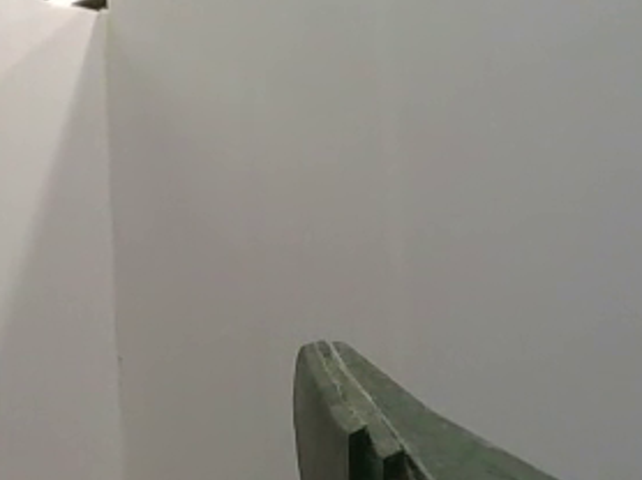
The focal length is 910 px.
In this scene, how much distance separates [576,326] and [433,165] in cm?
19.0

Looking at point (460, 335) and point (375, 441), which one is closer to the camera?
point (375, 441)

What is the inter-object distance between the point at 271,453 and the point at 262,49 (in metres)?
0.42

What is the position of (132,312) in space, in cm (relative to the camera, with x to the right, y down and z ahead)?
(-22.5, 8.7, 106.5)

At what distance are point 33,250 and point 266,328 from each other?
0.926ft

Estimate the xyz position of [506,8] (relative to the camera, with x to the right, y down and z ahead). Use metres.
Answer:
(0.155, -0.197, 0.805)

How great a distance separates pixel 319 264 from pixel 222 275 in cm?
13.0

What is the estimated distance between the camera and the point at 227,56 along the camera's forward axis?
3.256 feet

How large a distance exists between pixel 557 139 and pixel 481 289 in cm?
14.1

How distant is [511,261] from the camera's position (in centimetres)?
79.6

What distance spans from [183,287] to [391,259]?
271mm

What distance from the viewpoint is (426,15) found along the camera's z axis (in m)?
0.85

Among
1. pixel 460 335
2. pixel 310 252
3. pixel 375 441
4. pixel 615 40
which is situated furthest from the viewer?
pixel 310 252

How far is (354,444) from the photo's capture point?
0.350ft

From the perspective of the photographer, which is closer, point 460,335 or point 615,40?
point 615,40

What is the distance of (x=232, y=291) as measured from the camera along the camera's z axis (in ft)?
3.21

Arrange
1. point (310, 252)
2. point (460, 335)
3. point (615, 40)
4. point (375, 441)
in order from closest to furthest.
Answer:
1. point (375, 441)
2. point (615, 40)
3. point (460, 335)
4. point (310, 252)

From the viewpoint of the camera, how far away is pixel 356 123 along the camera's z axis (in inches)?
35.07

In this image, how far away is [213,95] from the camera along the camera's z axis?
1001 mm

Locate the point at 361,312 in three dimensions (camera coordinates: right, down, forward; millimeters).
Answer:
(36, 70, 884)

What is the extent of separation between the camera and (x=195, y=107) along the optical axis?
3.338 feet

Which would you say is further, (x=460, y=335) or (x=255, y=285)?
(x=255, y=285)

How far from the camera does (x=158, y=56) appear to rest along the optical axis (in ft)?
3.46
